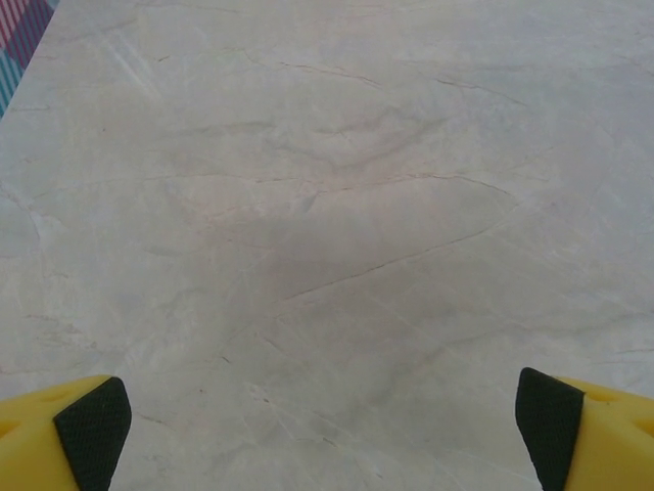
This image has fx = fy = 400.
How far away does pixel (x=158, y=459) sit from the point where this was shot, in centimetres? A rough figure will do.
Roughly 18 cm.
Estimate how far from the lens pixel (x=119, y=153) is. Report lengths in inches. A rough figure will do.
Roughly 10 in.
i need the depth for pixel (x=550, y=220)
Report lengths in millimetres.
Roughly 180 mm.
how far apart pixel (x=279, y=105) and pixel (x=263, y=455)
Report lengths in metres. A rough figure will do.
Roughly 0.19 m.
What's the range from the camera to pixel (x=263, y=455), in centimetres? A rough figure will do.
Roughly 17 cm.
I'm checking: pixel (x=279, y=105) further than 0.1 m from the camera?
Yes.
